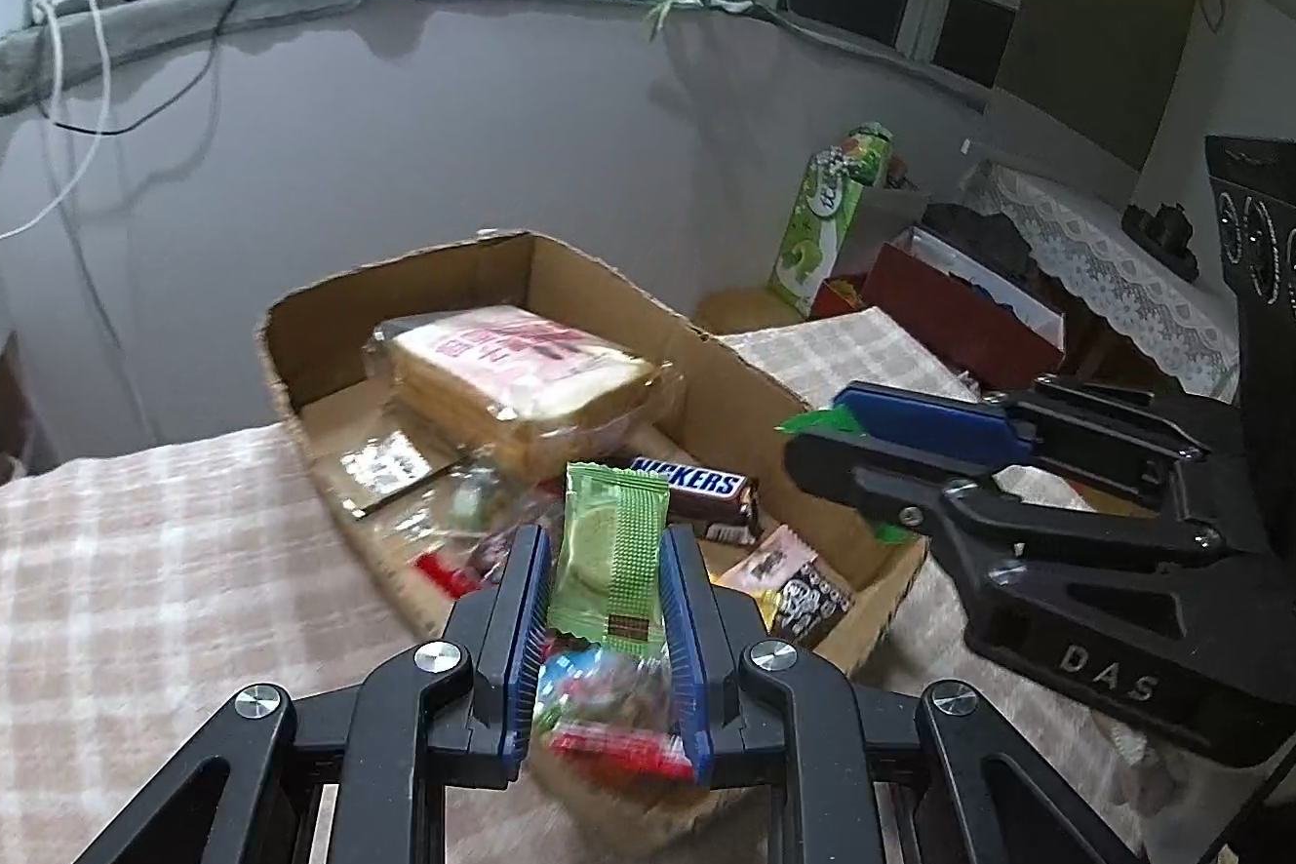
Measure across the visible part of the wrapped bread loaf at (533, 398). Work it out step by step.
Actual size ≈ 11.2 cm
Opposite edges: (384, 341), (627, 435)
Size in the image = √((627 − 384)² + (435 − 341)²) = 261 px
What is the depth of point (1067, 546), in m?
0.087
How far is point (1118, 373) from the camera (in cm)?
100.8
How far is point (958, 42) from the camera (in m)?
1.553
